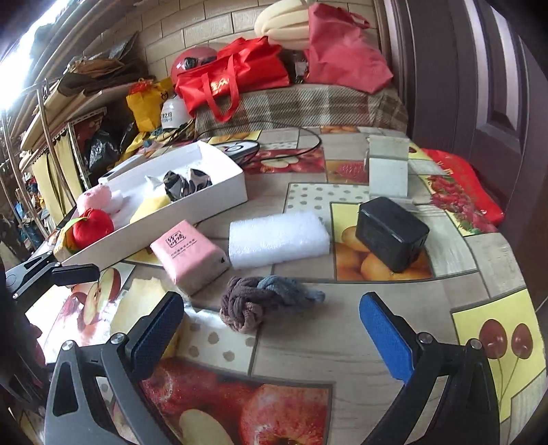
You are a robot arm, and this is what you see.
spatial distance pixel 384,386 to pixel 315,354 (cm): 5.4
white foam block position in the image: 276,239
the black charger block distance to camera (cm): 15.3
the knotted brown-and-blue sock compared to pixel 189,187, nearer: knotted brown-and-blue sock
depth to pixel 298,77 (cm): 64.7
